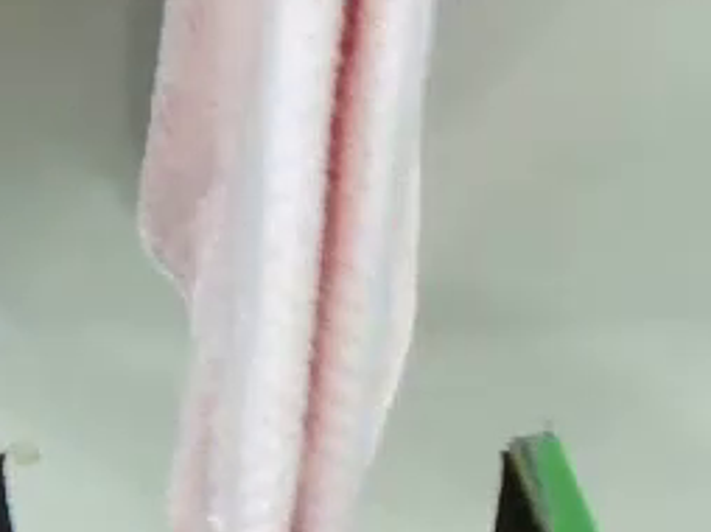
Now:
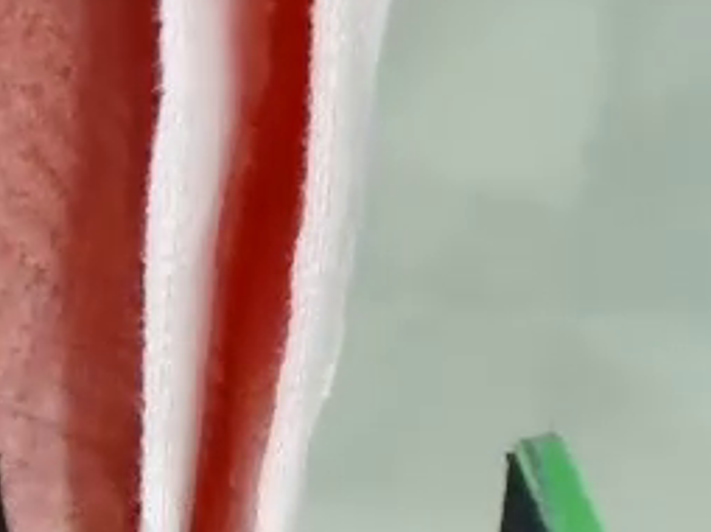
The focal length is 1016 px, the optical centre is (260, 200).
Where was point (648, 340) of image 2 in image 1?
[641, 331]
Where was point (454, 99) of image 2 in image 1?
[432, 87]
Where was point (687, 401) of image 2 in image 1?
[683, 393]
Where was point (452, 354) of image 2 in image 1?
[437, 353]
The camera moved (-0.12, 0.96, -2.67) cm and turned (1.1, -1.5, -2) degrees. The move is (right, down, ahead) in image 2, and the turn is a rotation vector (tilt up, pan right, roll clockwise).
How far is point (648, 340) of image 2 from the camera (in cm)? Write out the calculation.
In image 1: (641, 331)
Lens distortion: too large to triangulate
Depth by eye ≈ 54.0 cm
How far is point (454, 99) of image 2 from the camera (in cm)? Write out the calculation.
In image 1: (432, 87)
Lens distortion: small
With the camera's turn undone = (432, 87) rotated by (-1.1, 1.5, 2) degrees = (463, 113)
Parallax in y = 113 - 99 = 14 px
Pixels from centre = 113 - 200 = -87 px
Depth = (focal length · move down - pixels from centre · move ahead) / parallax = (1016 · 0.96 - (-87) · (-2.67)) / 14 = (975.36 - 232.29) / 14 = 743.07 / 14 = 53.1 cm
